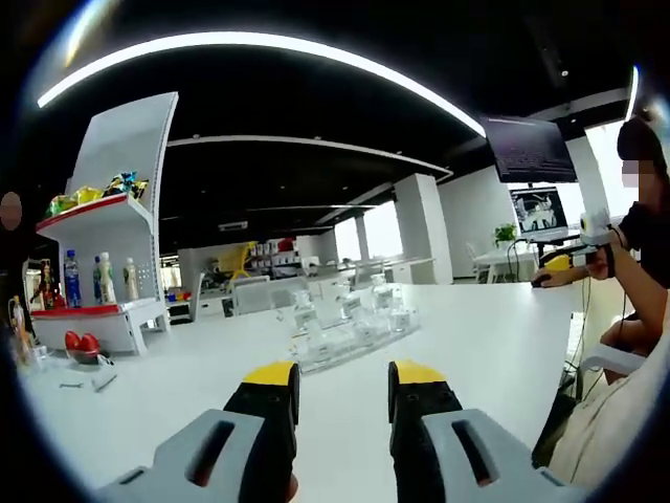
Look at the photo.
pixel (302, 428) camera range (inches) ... 8.7
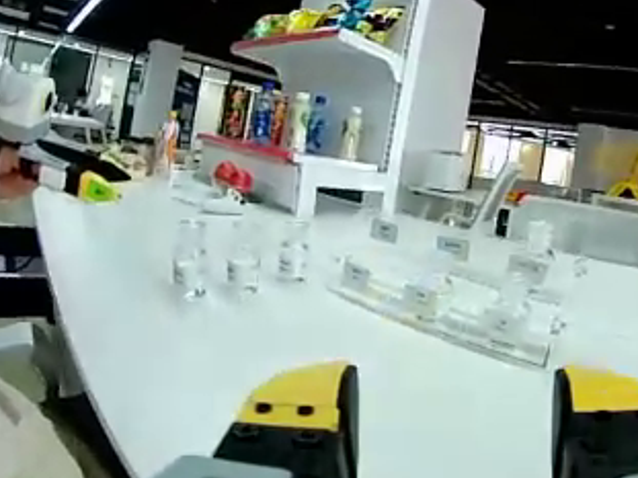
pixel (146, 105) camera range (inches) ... 252.0
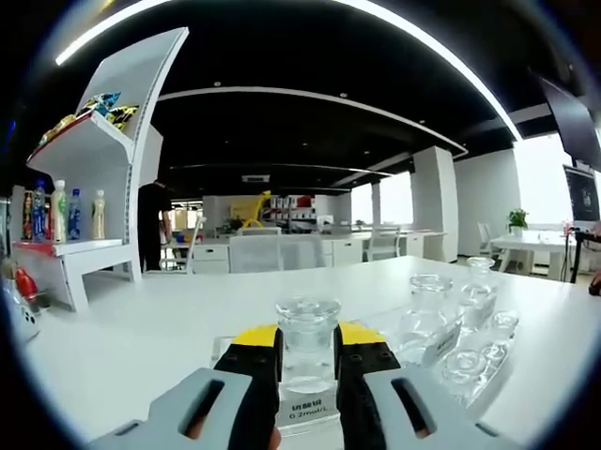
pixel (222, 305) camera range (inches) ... 17.8
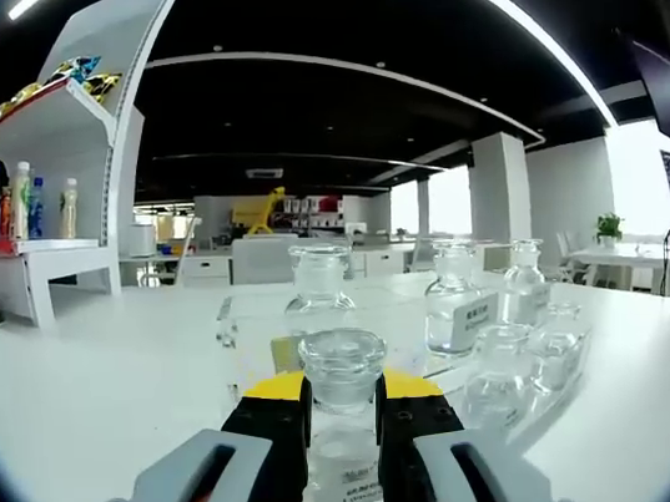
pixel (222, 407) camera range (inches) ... 8.1
